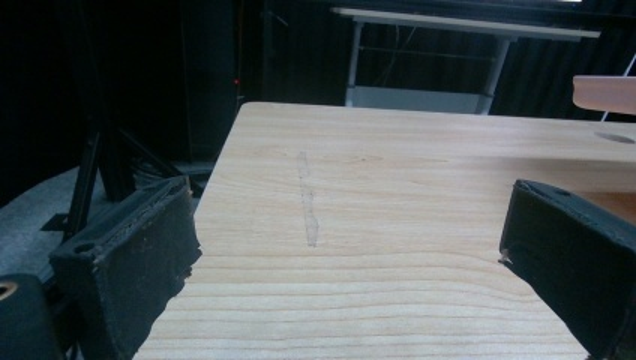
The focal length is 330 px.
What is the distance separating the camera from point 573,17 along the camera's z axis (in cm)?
87.4

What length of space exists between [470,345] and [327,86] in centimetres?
119.6

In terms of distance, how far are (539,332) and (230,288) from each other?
0.152 m

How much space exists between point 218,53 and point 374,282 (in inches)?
41.10

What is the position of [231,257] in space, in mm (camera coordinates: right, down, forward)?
(-49, 43, 184)

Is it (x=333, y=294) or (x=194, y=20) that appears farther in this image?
(x=194, y=20)

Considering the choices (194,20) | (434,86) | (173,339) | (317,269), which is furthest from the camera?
(434,86)

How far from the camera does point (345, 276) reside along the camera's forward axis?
0.178 m

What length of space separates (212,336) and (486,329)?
12.7 cm

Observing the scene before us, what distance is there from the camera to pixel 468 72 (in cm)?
129.2

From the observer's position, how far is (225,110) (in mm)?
1164

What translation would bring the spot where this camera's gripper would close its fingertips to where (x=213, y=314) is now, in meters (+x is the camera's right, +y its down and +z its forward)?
(-0.058, 0.055, 0.037)

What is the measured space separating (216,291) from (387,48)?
1243mm

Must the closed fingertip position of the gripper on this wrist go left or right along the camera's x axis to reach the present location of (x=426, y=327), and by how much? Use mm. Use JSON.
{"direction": "right", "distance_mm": 42}

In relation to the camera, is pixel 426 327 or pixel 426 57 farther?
pixel 426 57

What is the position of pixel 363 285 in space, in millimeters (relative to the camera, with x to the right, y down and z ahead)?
(24, 56, 173)

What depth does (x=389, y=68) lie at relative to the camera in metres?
1.262

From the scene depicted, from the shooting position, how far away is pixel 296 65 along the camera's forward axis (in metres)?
1.209

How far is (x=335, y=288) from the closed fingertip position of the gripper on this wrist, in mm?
74

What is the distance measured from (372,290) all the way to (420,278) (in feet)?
0.099

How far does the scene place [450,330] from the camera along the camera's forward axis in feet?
0.500

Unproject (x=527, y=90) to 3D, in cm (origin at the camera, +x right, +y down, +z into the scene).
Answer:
(88.8, -38.1, 137.3)

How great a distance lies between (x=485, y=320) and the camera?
15.9cm

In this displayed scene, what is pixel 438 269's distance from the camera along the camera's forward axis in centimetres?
18.8

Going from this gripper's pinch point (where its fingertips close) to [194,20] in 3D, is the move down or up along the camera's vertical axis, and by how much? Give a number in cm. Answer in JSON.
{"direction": "up", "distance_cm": 48.8}

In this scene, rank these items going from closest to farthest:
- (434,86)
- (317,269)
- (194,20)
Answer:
(317,269)
(194,20)
(434,86)

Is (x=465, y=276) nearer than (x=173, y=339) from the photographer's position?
No
